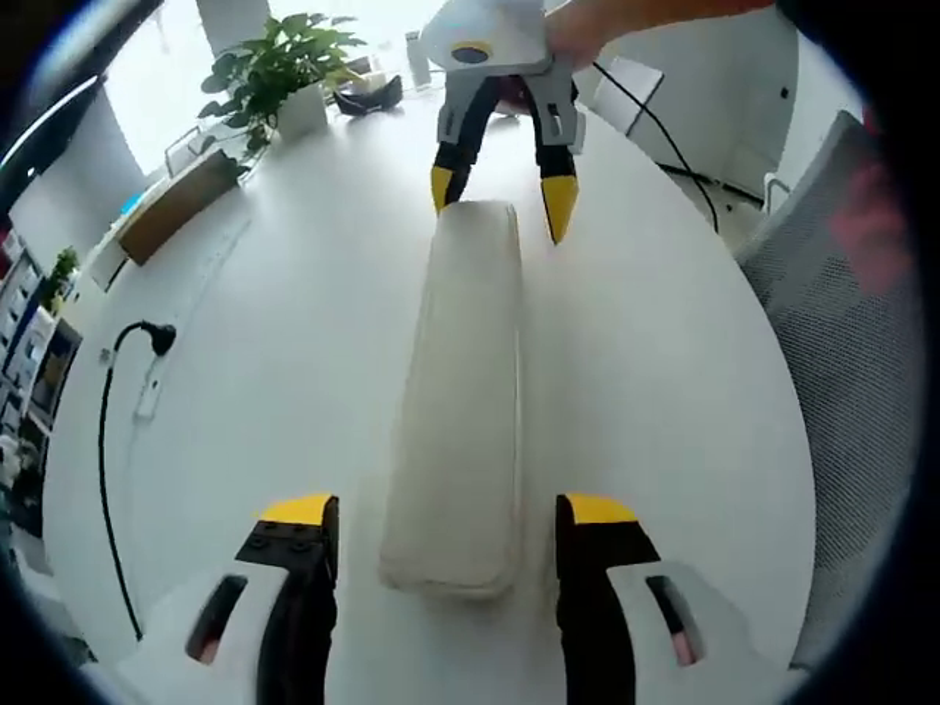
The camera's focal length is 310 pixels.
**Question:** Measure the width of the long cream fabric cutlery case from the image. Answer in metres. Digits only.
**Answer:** 0.055

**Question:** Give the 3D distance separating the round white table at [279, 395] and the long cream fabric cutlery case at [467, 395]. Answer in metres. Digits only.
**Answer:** 0.133

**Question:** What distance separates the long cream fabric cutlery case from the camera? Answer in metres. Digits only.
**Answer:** 0.136

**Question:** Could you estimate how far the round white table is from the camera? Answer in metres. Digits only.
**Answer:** 0.183

